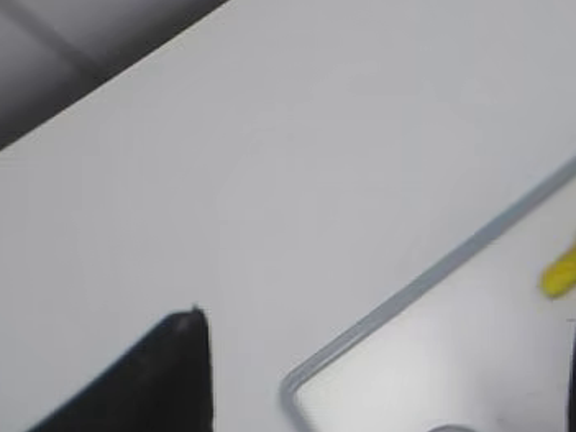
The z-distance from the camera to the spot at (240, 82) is 0.42 m.
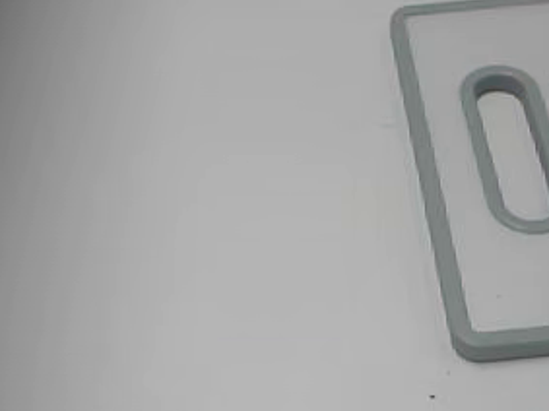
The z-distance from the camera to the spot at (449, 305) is 0.39 m.
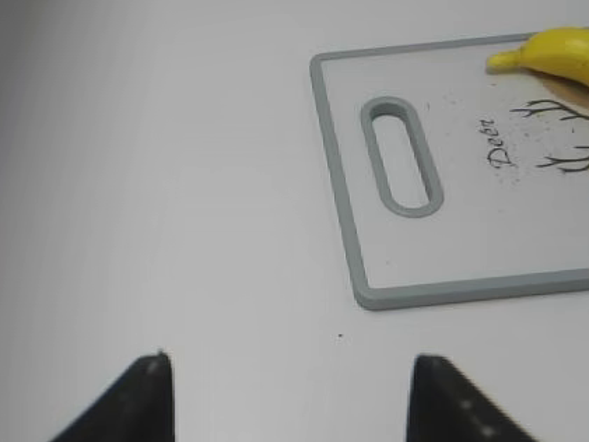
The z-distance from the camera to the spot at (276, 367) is 0.36 m.
